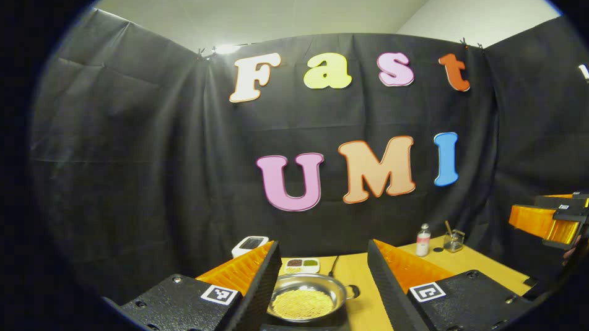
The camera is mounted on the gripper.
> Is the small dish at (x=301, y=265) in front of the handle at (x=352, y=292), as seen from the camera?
No.
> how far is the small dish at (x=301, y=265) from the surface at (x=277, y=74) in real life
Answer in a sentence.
The surface at (x=277, y=74) and the small dish at (x=301, y=265) are 1066 mm apart.
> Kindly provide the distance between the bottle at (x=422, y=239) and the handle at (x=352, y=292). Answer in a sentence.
Between the bottle at (x=422, y=239) and the handle at (x=352, y=292), the distance is 400 mm.
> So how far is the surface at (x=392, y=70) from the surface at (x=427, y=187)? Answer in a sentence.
The surface at (x=392, y=70) and the surface at (x=427, y=187) are 684 mm apart.
